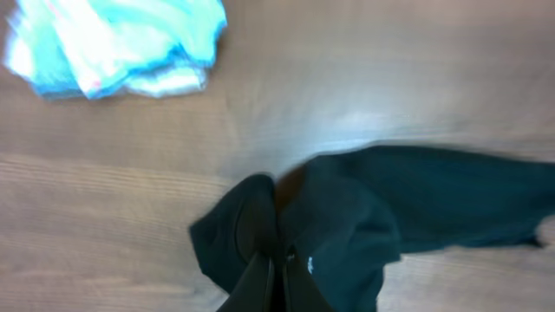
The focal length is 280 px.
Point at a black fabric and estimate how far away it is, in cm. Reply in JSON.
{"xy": [390, 200], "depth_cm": 41.1}
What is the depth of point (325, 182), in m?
0.41
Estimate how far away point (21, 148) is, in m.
0.44
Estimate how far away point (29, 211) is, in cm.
42.9
